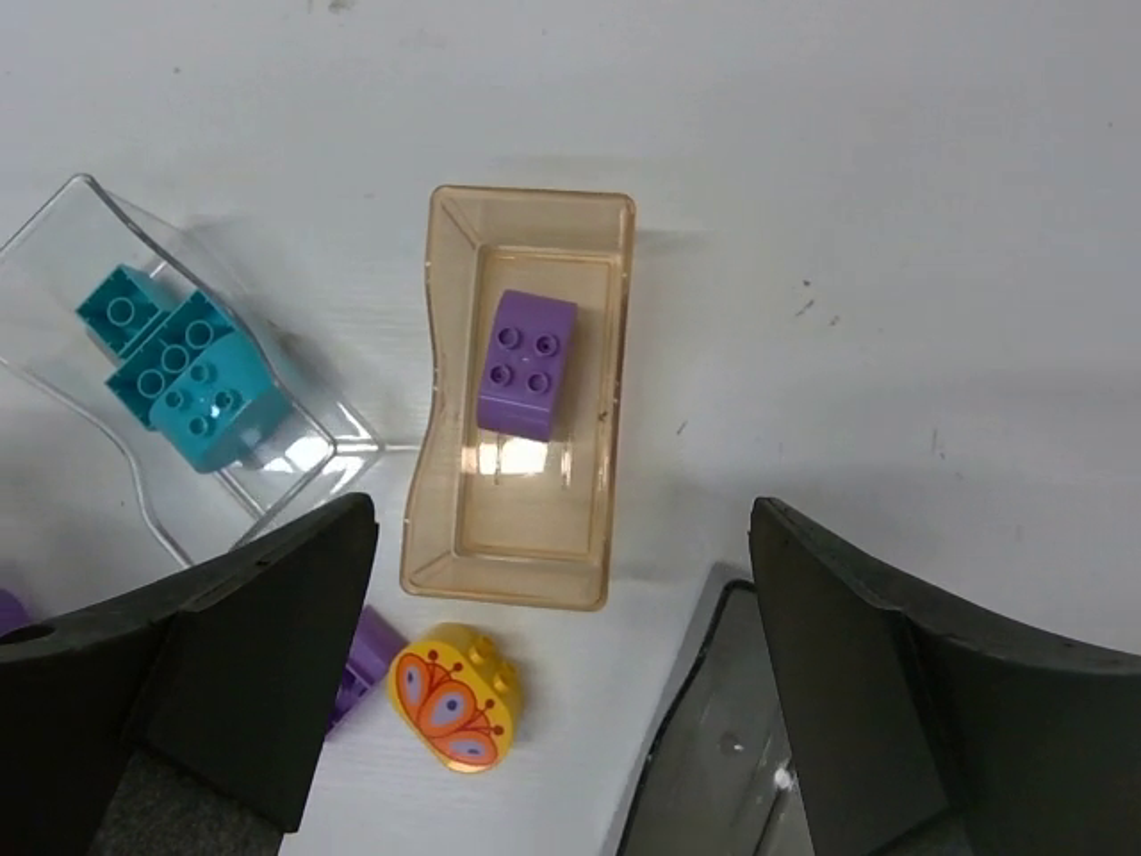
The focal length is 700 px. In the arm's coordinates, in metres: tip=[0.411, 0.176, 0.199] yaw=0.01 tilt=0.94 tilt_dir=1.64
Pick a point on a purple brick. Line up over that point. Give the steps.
Purple brick: pixel (528, 348)
Going straight down, the gripper lands at: (607, 491)
Offset right in the picture ≈ -0.031 m
Offset up in the picture ≈ 0.059 m
Picture right, in the arm's axes = (cos(yaw), sin(yaw)) = (cos(0.01), sin(0.01)) = (1.000, 0.010)
Picture up, in the arm's axes = (-sin(yaw), cos(yaw)) = (-0.010, 1.000)
Move = offset right · picture right + offset up · picture up = -0.031 · (1.000, 0.010) + 0.059 · (-0.010, 1.000) = (-0.032, 0.059) m
New position = tip + move = (0.411, 0.176) + (-0.032, 0.059) = (0.379, 0.235) m
Length of the move = √((-0.032)² + 0.059²) = 0.067 m
Lined up to begin with (within 0.02 m)? 0.067 ≥ 0.02, so no
